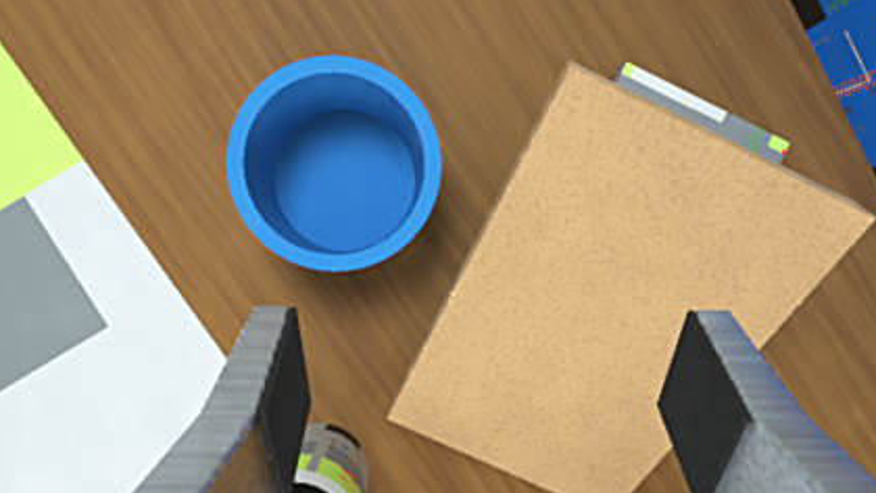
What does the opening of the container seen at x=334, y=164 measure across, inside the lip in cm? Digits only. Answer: 5.5
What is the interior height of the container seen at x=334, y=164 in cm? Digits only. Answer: 3.4
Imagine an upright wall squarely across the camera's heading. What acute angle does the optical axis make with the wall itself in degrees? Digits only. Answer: 4
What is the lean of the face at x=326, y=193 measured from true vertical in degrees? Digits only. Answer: 90
